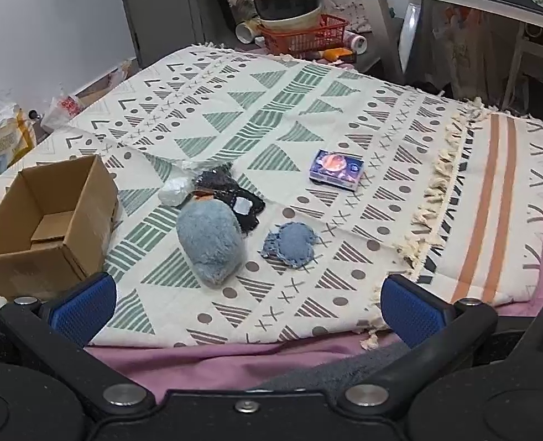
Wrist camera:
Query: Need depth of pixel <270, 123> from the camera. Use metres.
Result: Looks like 0.721 m.
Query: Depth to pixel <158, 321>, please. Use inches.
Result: Its depth is about 18.0 in.
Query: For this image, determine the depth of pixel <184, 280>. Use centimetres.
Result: 50.2 cm from the camera.
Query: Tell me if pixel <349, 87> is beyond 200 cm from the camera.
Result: No.
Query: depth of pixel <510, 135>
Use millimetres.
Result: Pixel <510, 135> sits about 617 mm away.
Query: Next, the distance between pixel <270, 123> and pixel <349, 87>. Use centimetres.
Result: About 18.6 cm apart.
